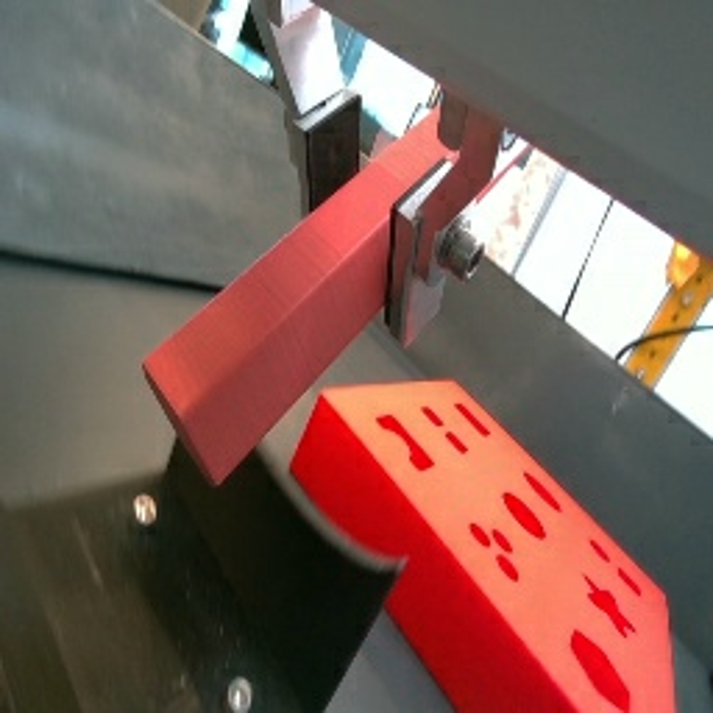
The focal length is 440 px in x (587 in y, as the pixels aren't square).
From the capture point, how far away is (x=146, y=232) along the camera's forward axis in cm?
36.5

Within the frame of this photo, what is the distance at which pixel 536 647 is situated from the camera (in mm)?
210

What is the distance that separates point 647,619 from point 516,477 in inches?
4.37

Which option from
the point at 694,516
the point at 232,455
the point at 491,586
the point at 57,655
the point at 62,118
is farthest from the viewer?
the point at 694,516

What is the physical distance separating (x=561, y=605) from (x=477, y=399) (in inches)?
12.53

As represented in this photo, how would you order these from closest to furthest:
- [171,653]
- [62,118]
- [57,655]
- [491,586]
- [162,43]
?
1. [57,655]
2. [171,653]
3. [491,586]
4. [62,118]
5. [162,43]

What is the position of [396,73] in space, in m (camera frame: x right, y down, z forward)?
(0.401, -1.765, 3.594)

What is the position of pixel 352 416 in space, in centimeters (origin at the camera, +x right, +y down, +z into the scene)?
(0.2, 2.8, 27.6)

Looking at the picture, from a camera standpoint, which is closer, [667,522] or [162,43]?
[162,43]

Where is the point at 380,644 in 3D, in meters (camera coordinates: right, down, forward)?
(0.017, 0.116, 0.231)

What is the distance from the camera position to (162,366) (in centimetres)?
10.2

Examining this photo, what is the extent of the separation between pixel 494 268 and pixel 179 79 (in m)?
0.404

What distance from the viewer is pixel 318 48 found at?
127 millimetres

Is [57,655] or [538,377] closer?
[57,655]

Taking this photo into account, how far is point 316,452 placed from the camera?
28.1 centimetres

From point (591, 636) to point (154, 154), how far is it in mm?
424

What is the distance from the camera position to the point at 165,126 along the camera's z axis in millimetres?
397

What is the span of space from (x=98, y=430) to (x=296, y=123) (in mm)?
173

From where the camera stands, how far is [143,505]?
0.194 m

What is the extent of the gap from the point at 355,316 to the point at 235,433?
0.141 feet

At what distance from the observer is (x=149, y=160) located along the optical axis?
377mm

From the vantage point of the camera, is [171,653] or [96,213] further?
[96,213]

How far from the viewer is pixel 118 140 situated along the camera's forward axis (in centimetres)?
35.6
